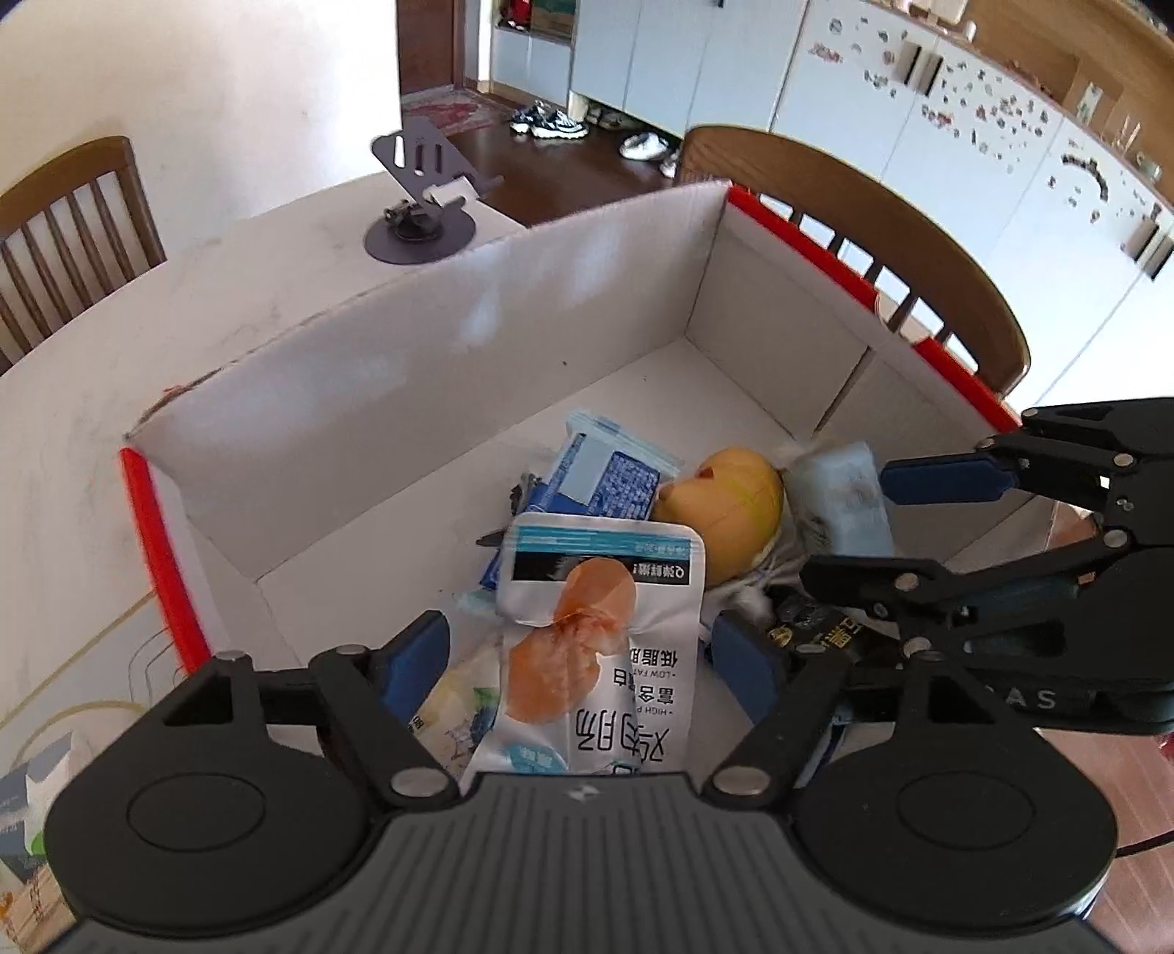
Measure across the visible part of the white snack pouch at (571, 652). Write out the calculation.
Actual size ≈ 6.1 cm
Endpoints: (504, 645), (695, 667)
Size in pixels = √((695 - 504)² + (667 - 645)²) = 192 px
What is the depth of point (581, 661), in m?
0.156
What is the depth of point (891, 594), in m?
0.138
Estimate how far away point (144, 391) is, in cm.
26.2
